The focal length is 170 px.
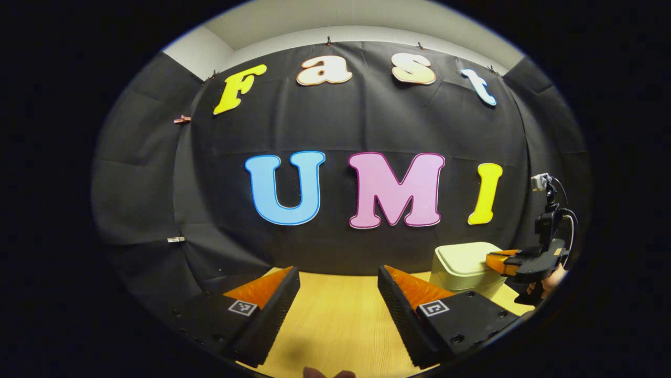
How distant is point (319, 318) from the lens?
16.59 inches

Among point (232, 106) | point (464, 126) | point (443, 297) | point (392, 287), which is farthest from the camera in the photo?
point (232, 106)

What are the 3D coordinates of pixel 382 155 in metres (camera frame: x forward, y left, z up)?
(0.551, -0.163, 0.153)

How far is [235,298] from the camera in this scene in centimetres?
6.9

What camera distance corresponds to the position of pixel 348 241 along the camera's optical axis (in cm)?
63.8

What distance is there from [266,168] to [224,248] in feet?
1.75

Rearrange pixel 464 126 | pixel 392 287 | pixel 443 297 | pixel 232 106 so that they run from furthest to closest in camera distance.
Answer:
1. pixel 232 106
2. pixel 464 126
3. pixel 392 287
4. pixel 443 297

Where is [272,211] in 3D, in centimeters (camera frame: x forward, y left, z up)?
(63.4, 25.4, -7.6)

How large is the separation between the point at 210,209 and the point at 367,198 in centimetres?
73.6

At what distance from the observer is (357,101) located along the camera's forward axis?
0.55 meters

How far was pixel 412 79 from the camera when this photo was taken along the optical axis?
504 mm

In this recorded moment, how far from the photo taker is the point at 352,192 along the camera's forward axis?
591 millimetres

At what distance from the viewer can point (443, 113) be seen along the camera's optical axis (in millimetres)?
498

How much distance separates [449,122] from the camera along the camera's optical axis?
19.61 inches

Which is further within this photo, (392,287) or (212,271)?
(212,271)

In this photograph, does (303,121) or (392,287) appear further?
(303,121)

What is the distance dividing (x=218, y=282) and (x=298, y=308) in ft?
1.79

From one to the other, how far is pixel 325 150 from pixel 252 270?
79.1 centimetres

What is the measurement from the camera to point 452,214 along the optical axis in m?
0.55

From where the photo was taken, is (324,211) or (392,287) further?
(324,211)

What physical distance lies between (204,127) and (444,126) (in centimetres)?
115.5

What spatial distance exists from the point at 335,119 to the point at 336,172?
0.22 metres

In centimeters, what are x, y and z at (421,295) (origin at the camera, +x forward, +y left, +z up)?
(8.2, -5.7, -7.7)
